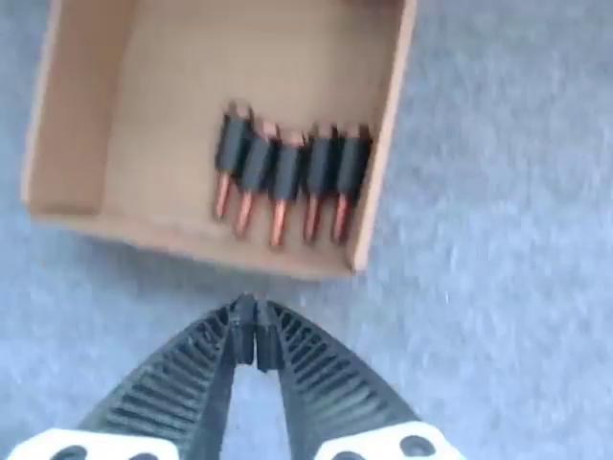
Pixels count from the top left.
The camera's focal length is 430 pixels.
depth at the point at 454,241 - 270mm
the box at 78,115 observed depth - 261mm
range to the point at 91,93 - 270mm
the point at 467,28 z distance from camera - 270mm
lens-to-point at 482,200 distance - 268mm
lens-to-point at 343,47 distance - 281mm
